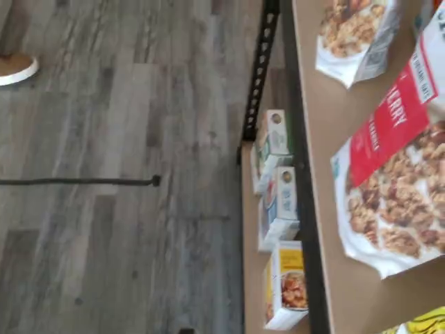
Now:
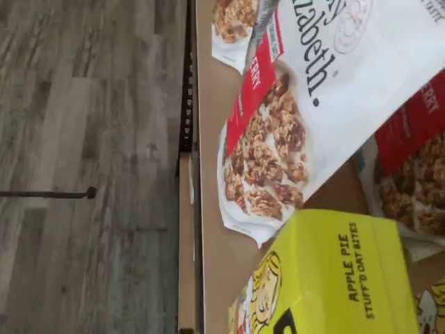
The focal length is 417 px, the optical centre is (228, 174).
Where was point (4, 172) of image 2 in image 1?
[74, 159]
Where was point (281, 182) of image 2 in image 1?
[429, 227]
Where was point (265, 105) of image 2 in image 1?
[416, 148]
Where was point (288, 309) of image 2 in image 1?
out of view
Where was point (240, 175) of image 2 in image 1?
[374, 211]
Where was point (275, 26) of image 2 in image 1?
[424, 63]
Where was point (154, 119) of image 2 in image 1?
[214, 106]
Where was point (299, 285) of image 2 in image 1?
out of view
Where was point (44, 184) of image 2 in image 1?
[112, 171]
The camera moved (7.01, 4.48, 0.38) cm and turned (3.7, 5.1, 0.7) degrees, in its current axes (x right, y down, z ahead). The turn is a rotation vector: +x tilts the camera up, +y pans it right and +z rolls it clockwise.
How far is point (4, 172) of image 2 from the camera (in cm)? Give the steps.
Same point in image 1: (74, 159)
Lens distortion: small
Corrected for the turn = (74, 159) rotated by (-3.7, -5.1, -0.7) degrees = (30, 188)
Parallax in x = 30 - 4 = 26 px
Pixels from centre = 30 - 228 = -198 px
Depth = (focal length × move right - pixels from centre × move ahead) / parallax = (417 × 7.01 - (-198) × 0.38) / 26 = (2923.17 - (-75.24)) / 26 = 2998.41 / 26 = 115.3 cm
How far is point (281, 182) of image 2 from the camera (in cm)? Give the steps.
Same point in image 1: (429, 227)
Lens distortion: small
Corrected for the turn = (429, 227) rotated by (-3.7, -5.1, -0.7) degrees = (388, 250)
Parallax in x = 388 - 281 = 107 px
Pixels from centre = 388 - 228 = 160 px
Depth = (focal length × move right - pixels from centre × move ahead) / parallax = (417 × 7.01 - 160 × 0.38) / 107 = (2923.17 - 60.8) / 107 = 2862.37 / 107 = 26.8 cm
